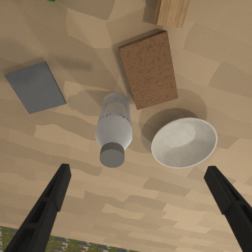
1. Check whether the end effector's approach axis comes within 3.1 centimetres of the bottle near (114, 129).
No.
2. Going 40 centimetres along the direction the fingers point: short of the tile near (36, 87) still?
No.
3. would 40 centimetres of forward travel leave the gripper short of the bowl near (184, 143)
No.
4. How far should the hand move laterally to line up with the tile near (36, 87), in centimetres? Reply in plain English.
Centering the tool tip on the tile near (36, 87) calls for a sideways translation of 16.4 centimetres to the left.
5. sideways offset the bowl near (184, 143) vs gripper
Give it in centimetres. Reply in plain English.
Measured sideways from the fingers, the position of the bowl near (184, 143) is 12.6 centimetres to the right.
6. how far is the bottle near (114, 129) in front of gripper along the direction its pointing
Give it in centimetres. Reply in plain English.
The fingertips would come level with the bottle near (114, 129) after a forward move of 10.4 centimetres.
